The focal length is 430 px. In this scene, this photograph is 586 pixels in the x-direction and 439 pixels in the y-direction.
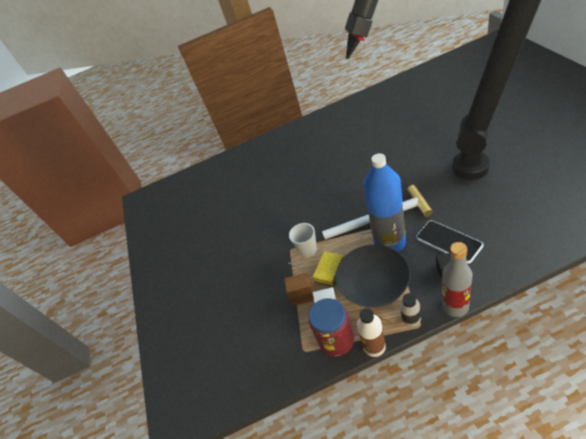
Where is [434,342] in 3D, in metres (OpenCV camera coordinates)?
(0.592, 0.516, 1.793)

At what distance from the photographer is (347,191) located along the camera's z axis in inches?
53.74

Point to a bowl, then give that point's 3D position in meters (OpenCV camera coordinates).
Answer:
[373, 275], at (0.212, 0.149, 1.132)

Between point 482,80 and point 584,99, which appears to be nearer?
point 482,80

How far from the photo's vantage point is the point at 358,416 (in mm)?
1676

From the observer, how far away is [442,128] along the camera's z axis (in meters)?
1.448

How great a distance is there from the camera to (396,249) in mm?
1155

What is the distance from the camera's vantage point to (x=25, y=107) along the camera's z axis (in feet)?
7.083

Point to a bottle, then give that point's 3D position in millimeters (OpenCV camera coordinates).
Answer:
(457, 282), at (347, 133, 905)

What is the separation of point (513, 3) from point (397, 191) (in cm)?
45.7

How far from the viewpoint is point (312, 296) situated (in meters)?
1.116

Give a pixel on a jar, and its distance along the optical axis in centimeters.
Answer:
[331,326], 92.7 centimeters

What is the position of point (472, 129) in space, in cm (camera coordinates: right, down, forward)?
(48.6, -24.3, 115.7)

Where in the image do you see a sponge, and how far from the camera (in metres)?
[327,269], 1.152 metres

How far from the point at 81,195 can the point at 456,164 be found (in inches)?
85.83

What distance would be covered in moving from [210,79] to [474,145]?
1805mm

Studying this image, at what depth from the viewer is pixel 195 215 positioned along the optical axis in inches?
57.87

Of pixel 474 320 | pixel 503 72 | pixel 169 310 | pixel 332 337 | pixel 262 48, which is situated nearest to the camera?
pixel 332 337

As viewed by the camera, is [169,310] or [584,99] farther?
[584,99]

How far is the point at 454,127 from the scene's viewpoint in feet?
4.714

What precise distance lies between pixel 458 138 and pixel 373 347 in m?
0.621
